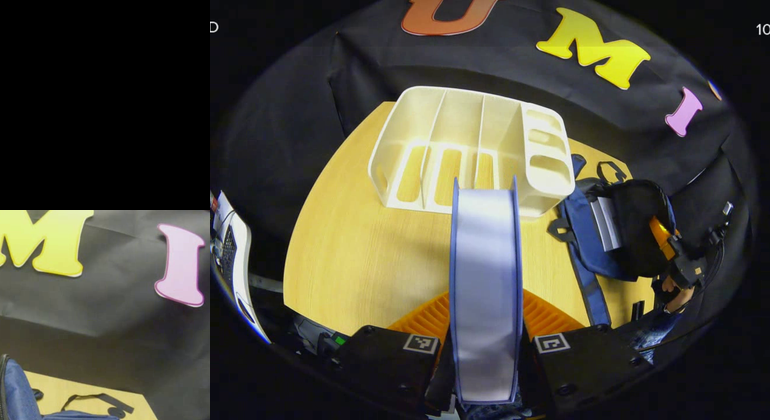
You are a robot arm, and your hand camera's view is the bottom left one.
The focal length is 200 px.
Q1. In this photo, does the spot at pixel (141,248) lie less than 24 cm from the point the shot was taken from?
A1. no

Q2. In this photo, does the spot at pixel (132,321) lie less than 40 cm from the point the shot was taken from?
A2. no

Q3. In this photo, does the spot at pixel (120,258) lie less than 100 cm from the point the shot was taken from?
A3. yes

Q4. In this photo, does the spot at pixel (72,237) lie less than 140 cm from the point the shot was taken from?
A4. yes

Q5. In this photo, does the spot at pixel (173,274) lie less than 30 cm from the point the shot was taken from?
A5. no

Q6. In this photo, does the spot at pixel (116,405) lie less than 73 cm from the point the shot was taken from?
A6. yes

